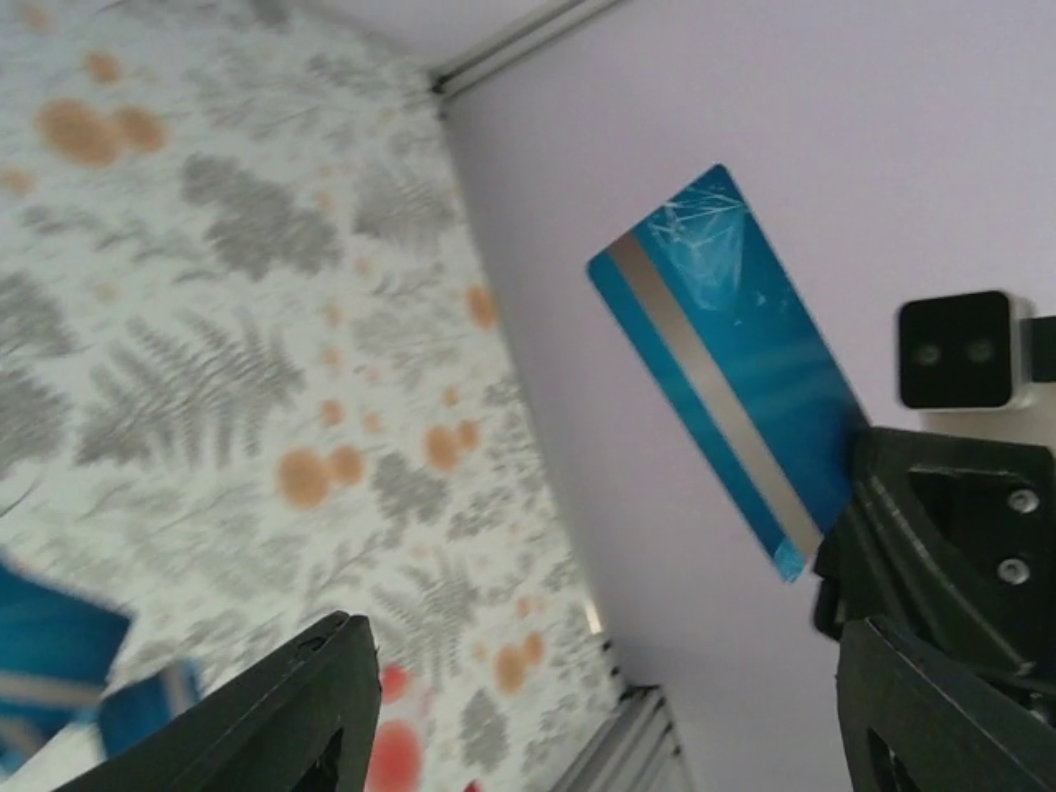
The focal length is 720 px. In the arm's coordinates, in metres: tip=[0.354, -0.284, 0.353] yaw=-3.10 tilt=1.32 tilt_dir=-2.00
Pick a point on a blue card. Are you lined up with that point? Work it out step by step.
Blue card: pixel (688, 276)
Spot straight below the gripper: left of the picture
Offset right in the picture: about 0.028 m
Offset up in the picture: about 0.090 m
Picture right, in the arm's axes = (cos(yaw), sin(yaw)) = (cos(-3.10), sin(-3.10)) = (-0.999, -0.042)
Picture up, in the arm's axes = (-sin(yaw), cos(yaw)) = (0.042, -0.999)
Move = offset right * picture right + offset up * picture up = 0.028 * (-0.999, -0.042) + 0.090 * (0.042, -0.999) = (-0.024, -0.091) m
Goal = tip + move = (0.354, -0.284) + (-0.024, -0.091) = (0.330, -0.375) m
Length of the move = sqrt((-0.024)^2 + (-0.091)^2) = 0.094 m
Lined up (within 0.02 m)? 0.094 >= 0.02, so no
